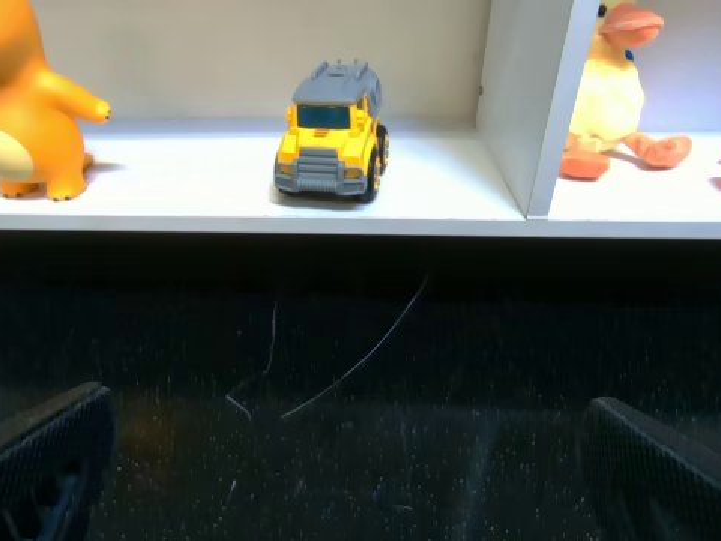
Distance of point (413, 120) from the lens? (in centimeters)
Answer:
That's 45.1 centimeters.
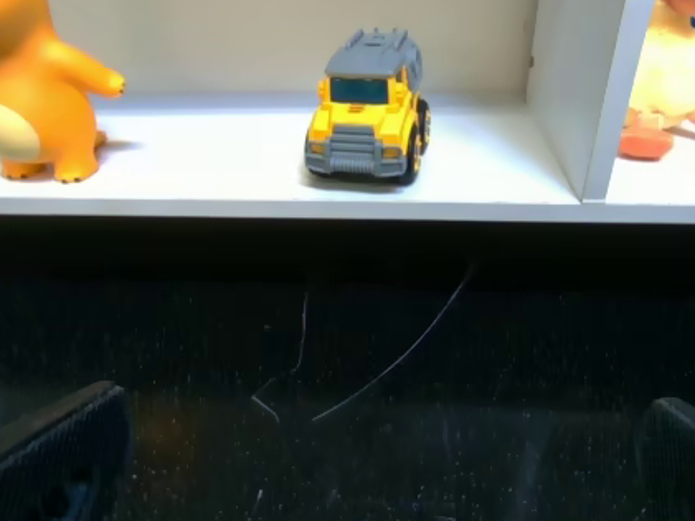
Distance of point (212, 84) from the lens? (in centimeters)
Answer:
That's 47.5 centimeters.
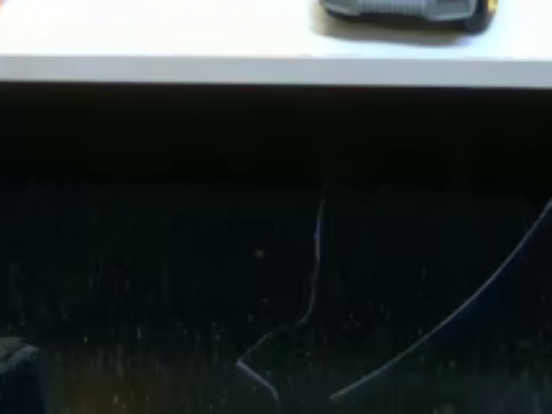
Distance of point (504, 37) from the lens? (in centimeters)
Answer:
That's 29.6 centimeters.
